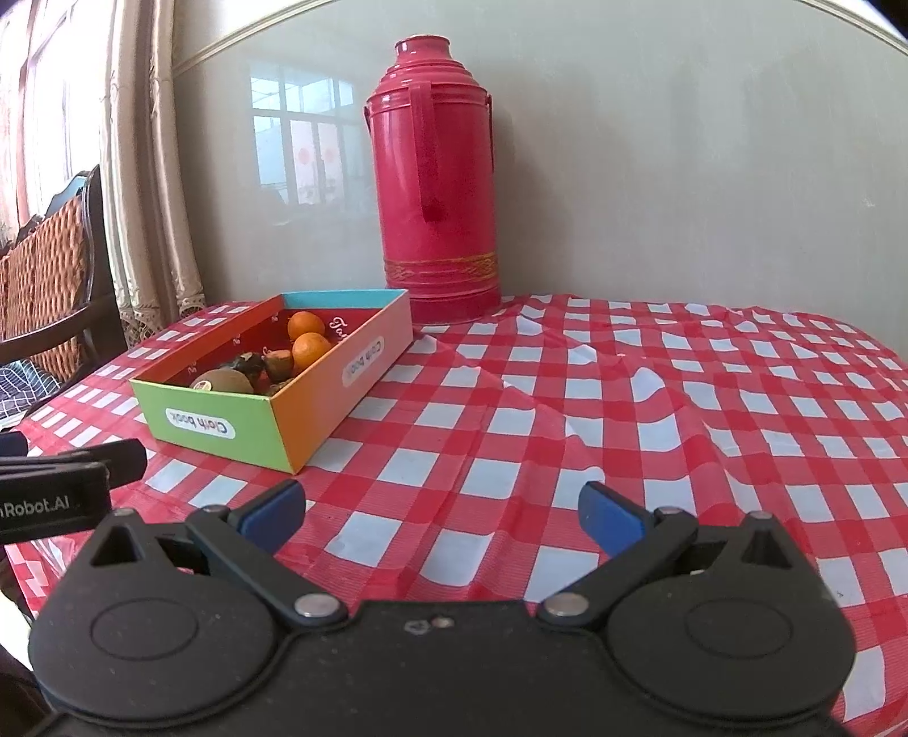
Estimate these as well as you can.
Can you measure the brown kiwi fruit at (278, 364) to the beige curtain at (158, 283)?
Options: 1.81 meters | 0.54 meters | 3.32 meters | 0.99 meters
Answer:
0.54 meters
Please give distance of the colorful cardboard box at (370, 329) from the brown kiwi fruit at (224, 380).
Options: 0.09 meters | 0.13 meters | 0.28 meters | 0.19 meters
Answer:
0.13 meters
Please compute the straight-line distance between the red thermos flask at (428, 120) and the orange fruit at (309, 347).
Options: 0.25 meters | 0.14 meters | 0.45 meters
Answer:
0.25 meters
